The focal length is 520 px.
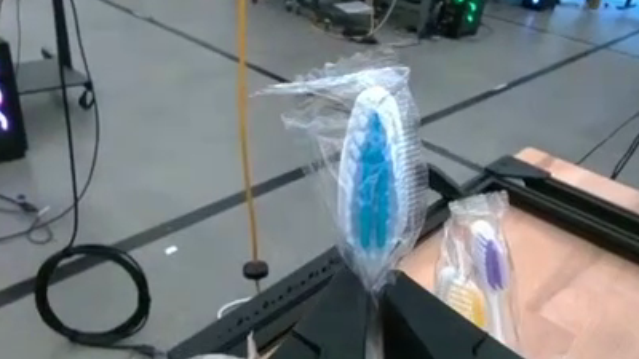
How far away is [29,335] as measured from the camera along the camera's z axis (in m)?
1.363

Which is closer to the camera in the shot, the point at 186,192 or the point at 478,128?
the point at 186,192

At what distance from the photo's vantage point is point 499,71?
12.192 feet

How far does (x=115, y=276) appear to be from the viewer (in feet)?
5.155

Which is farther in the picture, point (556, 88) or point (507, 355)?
point (556, 88)

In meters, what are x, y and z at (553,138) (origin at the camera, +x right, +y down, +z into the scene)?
(1.277, -0.225, 2.821)

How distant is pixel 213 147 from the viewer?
236.4cm

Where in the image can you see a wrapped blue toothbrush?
(376,185)

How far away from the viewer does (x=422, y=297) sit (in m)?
0.090

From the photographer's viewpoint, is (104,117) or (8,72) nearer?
(8,72)

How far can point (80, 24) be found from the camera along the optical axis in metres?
3.713

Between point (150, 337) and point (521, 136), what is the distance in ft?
7.198

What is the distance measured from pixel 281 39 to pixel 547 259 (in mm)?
3623

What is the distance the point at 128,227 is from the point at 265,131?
3.108ft

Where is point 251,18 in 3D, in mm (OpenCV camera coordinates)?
(-564, -1337, 4350)

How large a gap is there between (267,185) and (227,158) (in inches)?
10.66

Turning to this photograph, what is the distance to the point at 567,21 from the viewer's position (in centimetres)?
517.5

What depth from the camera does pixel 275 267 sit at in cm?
171.0
